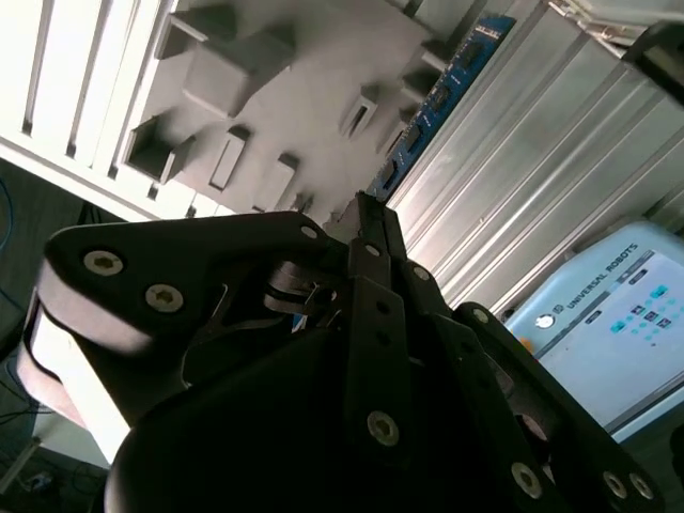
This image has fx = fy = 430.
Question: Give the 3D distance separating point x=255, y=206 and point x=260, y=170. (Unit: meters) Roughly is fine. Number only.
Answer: 0.03

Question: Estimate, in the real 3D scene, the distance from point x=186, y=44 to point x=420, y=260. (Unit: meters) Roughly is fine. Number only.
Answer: 0.28

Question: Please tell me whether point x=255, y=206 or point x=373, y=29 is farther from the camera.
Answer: point x=255, y=206

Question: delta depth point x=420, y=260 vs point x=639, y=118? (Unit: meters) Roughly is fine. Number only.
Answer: 0.09

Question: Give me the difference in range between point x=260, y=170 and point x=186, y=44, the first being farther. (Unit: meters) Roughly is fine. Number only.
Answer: 0.06

